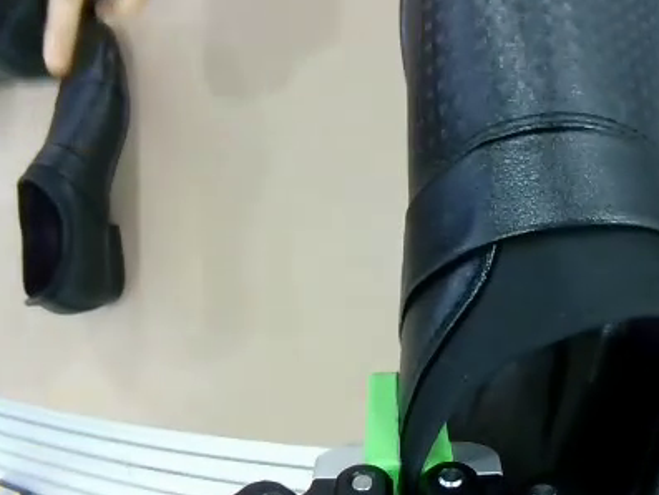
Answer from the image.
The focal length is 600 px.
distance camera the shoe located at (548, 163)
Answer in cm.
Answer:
10.7 cm
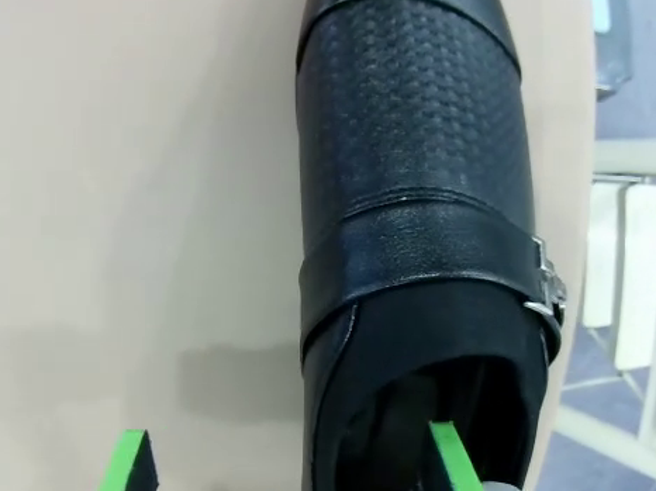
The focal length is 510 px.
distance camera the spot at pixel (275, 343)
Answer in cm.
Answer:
20.7 cm
